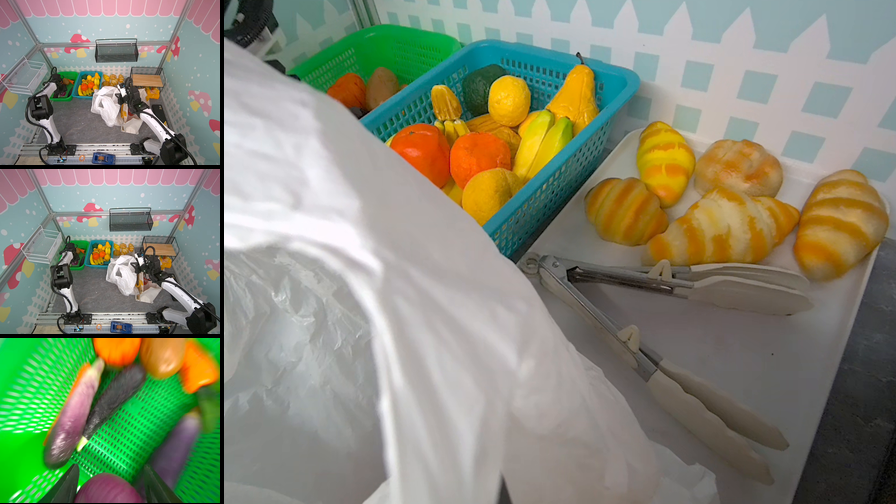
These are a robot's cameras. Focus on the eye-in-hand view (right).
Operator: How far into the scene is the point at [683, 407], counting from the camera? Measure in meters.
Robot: 0.317 meters
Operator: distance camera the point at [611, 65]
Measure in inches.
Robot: 18.9 inches
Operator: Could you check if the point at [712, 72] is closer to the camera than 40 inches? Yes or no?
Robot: Yes
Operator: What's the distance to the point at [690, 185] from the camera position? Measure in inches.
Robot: 19.3 inches
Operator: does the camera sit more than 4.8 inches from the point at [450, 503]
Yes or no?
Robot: No
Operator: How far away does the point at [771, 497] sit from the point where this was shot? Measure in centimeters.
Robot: 30.0 centimeters
